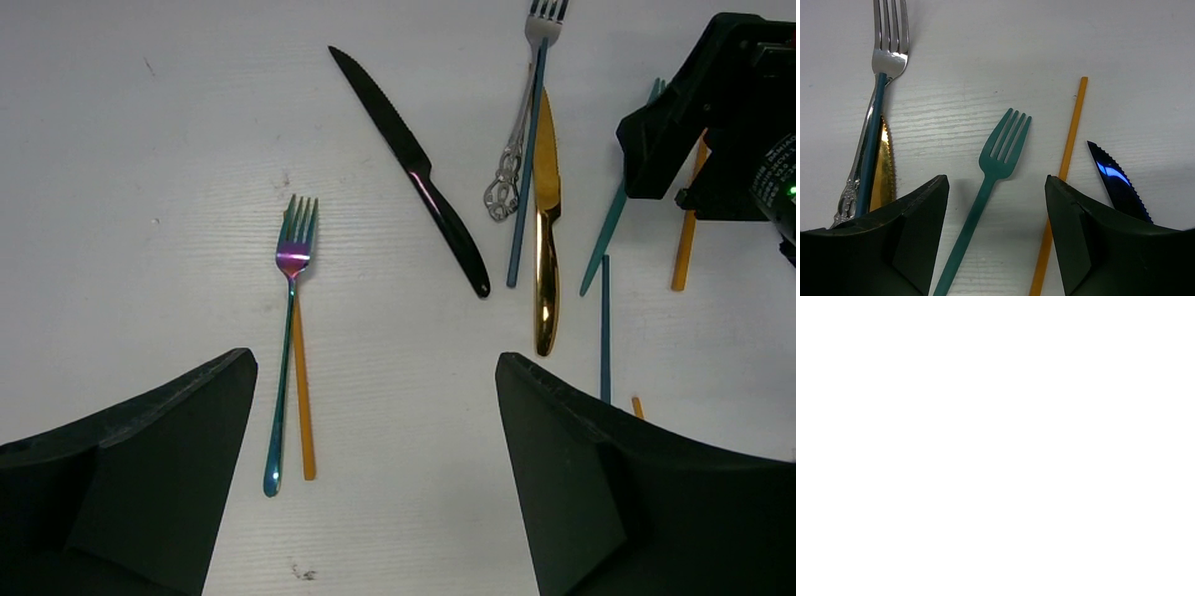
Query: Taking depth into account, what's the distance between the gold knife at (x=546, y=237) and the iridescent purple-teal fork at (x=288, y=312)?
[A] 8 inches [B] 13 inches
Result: [A] 8 inches
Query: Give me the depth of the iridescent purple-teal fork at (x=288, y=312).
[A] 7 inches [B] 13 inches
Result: [B] 13 inches
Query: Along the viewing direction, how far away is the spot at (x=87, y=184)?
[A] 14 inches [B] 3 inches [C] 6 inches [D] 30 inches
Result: [A] 14 inches
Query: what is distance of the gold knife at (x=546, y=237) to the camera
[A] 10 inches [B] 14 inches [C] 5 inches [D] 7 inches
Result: [B] 14 inches
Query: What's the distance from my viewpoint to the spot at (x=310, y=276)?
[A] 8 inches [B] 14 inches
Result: [B] 14 inches
